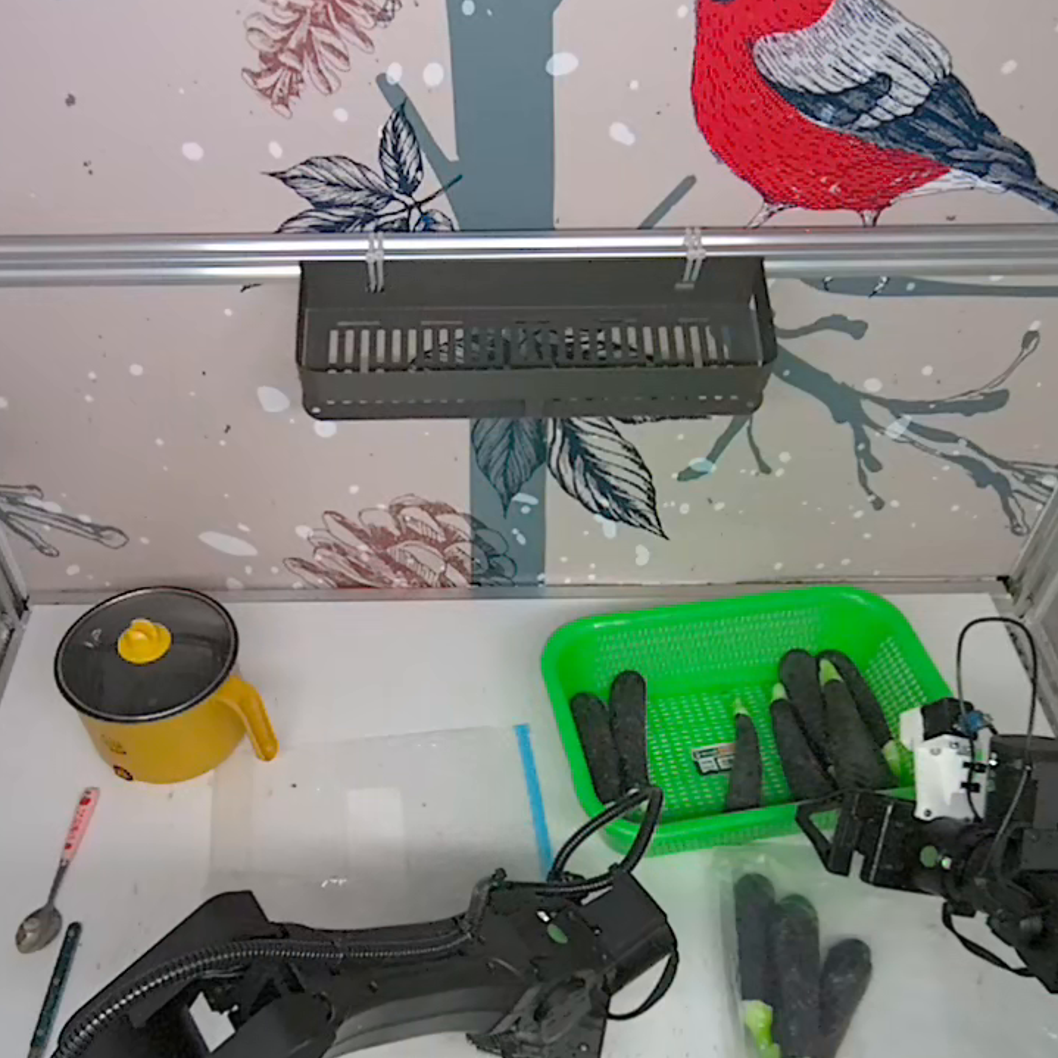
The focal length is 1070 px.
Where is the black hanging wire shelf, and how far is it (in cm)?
(456, 342), 108.3 cm
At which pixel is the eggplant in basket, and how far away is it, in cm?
(863, 745), 102.7 cm
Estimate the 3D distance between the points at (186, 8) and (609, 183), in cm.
36.7
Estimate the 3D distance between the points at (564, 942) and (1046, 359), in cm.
80.3
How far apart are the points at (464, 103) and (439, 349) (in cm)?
23.9
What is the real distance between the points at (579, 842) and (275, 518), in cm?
57.2
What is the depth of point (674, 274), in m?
0.93
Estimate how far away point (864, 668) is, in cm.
111.1
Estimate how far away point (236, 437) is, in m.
1.13
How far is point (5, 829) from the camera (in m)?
1.04
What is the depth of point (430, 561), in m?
1.26
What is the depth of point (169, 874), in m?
1.00
